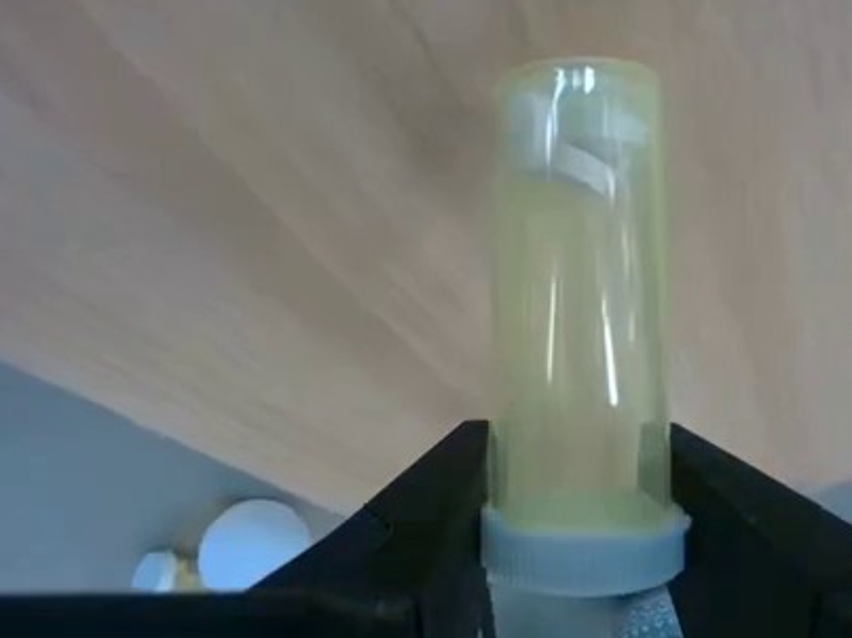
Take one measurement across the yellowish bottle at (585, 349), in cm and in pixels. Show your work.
Physical size ≈ 6.5 cm
Opposite edges: (585, 58), (585, 598)
Apparent size = 598 − 58 = 540 px
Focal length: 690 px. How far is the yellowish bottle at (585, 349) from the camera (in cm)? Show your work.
Depth = focal length × physical size / apparent size = 690 × 6.5 / 540 = 8.3 cm
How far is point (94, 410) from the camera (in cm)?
22.4
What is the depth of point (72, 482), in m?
0.262
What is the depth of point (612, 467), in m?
0.082
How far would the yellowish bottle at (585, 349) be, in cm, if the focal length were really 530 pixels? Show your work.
Depth = focal length × physical size / apparent size = 530 × 6.5 / 540 = 6.4 cm
